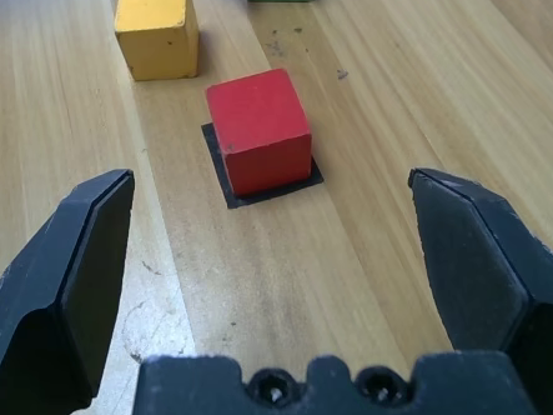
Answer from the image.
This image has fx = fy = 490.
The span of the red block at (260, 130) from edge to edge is 1.6 in.
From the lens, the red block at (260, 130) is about 8.7 in away.
